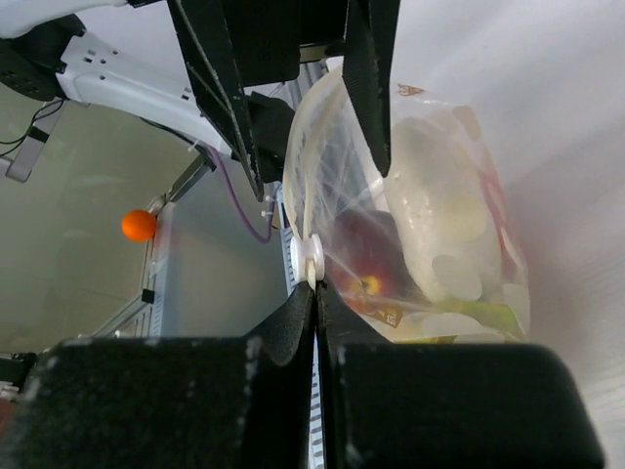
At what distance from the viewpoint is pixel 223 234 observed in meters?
0.634

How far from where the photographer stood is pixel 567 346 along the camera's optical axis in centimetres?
25.8

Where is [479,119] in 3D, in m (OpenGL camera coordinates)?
(0.160, 0.115, -0.372)

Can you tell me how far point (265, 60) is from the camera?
0.182 metres

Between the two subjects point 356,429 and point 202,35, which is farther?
point 202,35

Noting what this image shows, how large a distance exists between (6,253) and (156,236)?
0.482m

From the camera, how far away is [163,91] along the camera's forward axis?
16.50 inches

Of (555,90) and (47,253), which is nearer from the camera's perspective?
(555,90)

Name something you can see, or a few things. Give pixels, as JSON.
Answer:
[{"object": "white radish", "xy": [434, 196]}, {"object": "white slider", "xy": [312, 256]}]

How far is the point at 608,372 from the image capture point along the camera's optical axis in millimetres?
238

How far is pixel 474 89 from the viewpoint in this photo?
390 millimetres

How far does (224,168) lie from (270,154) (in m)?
0.257

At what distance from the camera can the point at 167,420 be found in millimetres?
31

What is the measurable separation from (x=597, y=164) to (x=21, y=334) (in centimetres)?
127.2

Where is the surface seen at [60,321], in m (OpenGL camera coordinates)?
(-0.699, -0.231, -1.028)

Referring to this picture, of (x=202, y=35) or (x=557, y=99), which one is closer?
(x=202, y=35)

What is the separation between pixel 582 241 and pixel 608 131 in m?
0.090

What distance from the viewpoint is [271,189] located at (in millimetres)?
582
